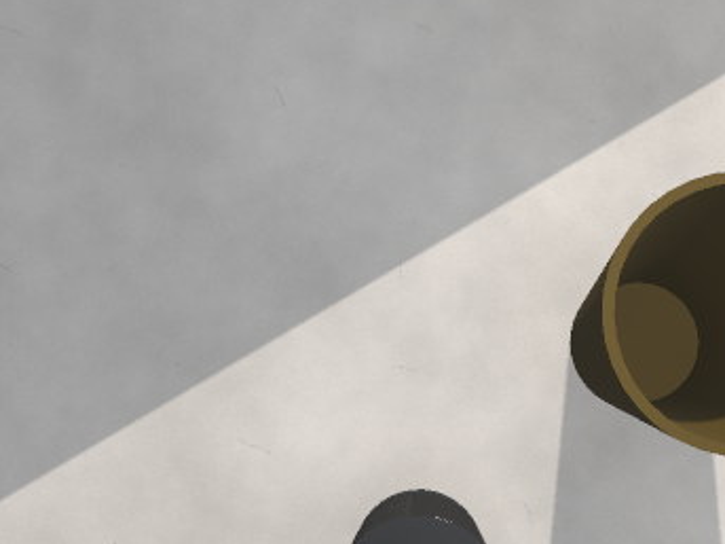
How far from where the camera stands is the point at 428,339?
1.103 feet

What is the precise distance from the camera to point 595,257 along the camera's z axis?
1.105ft

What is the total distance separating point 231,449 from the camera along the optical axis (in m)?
0.335

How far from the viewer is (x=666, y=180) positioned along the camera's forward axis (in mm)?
339

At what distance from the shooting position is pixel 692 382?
1.038ft

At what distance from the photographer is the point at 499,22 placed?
351mm

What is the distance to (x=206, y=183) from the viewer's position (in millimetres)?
349

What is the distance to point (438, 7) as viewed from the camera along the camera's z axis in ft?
1.158
